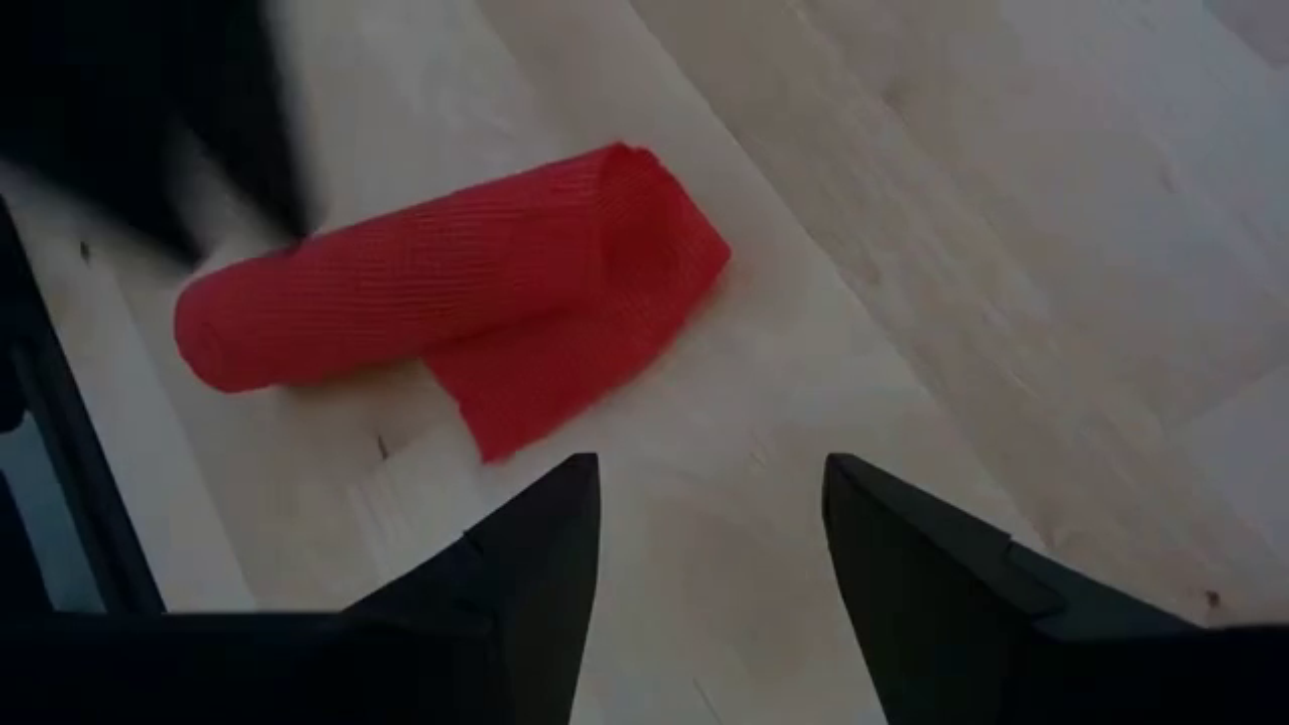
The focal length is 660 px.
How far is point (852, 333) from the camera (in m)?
0.193
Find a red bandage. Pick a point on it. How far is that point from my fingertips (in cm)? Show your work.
Where the fingertips would meet: pixel (714, 477), depth ~ 10.9 cm
Red bandage: pixel (446, 282), depth ~ 18.2 cm
Ahead = object depth - fingertip depth = 18.2 - 10.9 = 7.3 cm
Right of the fingertips ~ -6.8 cm
Down from the fingertips ~ -4.2 cm
Distance = sqrt(ahead**2 + right**2 + down**2) = sqrt(7.3**2 + (-6.8)**2 + (-4.2)**2) = 10.8 cm
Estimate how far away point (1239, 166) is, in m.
0.179
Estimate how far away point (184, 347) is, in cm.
19.0
